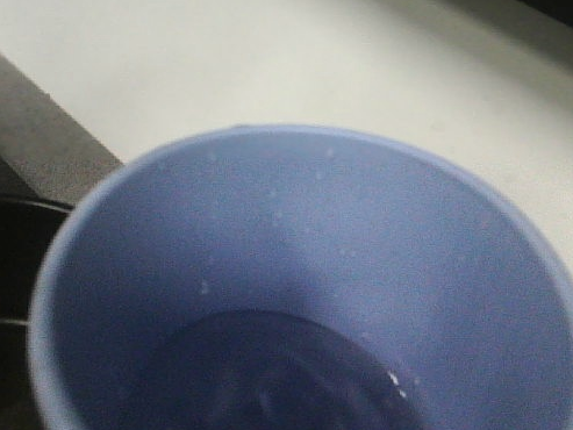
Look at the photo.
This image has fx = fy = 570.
### what is distance of pixel 176,365 to the camera
10.4 cm

### Pixel 484,271 from pixel 31,418, distance?
7.1 cm

### Which is farther away in this picture, pixel 484,271 or pixel 470,129?
Pixel 470,129

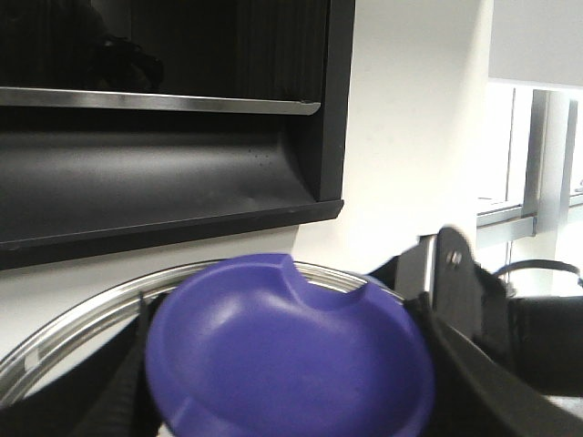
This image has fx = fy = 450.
### what is distance of pixel 393,322 to the camera
9.6 cm

### Pixel 41,355 from pixel 280,251, distance?
40.8 cm

### Which is farther away in this picture, pixel 41,355 or pixel 532,318?
Pixel 532,318

